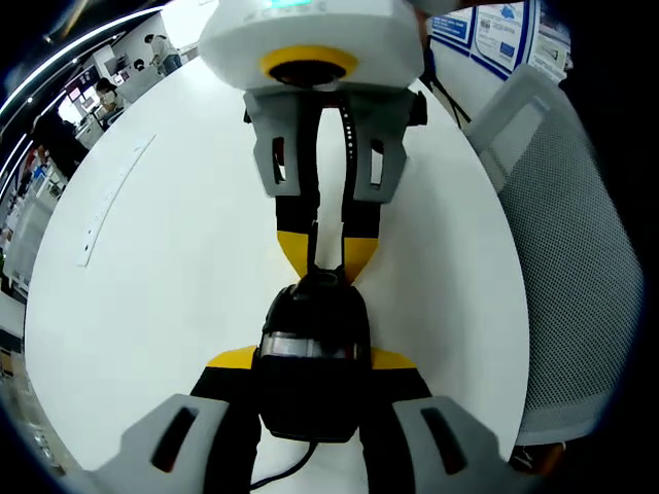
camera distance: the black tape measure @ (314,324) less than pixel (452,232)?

Yep.

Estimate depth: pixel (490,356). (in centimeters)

12.3 cm.

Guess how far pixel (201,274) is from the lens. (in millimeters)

169 mm.

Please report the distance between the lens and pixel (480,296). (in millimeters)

147 mm.

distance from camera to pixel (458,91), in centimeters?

149.5 cm.

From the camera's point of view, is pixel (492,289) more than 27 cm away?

Nope.

